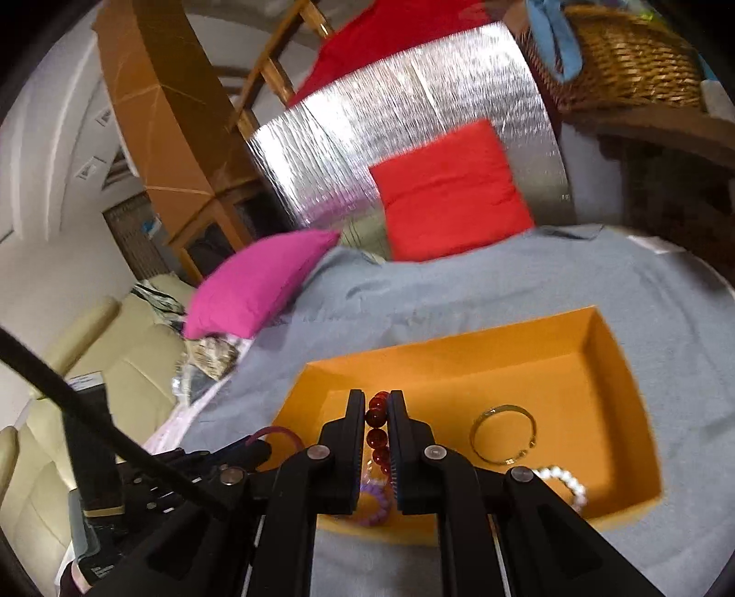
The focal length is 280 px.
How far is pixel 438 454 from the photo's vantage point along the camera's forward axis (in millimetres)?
77

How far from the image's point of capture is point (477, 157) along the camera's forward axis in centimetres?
63.1

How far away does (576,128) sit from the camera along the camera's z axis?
520 mm

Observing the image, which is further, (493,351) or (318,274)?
(318,274)

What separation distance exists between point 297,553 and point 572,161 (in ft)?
3.340

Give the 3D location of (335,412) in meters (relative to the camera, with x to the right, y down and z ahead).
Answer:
(-0.049, 0.117, 0.361)

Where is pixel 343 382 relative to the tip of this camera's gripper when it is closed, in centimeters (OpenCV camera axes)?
(-4.0, 4.3, 24.7)

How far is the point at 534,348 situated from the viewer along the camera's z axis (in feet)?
0.862

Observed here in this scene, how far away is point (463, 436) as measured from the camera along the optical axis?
0.246 m

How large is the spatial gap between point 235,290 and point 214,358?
0.237 meters

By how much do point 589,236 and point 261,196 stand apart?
1.059m

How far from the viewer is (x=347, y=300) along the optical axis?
1.889 ft

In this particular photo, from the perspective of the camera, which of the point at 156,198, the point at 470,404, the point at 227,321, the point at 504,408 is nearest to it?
the point at 504,408

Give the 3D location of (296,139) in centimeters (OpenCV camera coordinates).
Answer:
(-26.0, -63.5, 79.6)

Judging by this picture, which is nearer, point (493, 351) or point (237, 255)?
point (493, 351)

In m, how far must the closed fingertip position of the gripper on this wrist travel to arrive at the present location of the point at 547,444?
0.179

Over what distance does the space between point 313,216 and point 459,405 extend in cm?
90.8

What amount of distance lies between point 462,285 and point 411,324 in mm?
121

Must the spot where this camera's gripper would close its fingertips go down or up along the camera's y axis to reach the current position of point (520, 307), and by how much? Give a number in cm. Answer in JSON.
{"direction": "up", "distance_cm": 5.9}

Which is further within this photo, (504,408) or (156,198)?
(156,198)

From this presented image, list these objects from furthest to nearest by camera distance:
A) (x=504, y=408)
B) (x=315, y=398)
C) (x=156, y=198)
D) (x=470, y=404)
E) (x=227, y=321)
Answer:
(x=156, y=198) > (x=227, y=321) > (x=315, y=398) > (x=470, y=404) > (x=504, y=408)

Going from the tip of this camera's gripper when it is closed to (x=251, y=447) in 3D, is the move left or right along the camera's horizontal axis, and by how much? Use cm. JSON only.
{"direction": "left", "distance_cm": 9.3}

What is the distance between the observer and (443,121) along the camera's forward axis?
2.168 ft

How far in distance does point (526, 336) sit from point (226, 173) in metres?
1.055

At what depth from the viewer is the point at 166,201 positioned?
83.2 cm

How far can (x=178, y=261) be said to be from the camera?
99.7cm

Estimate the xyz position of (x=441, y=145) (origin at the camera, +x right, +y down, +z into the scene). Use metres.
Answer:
(0.199, -0.513, 0.677)
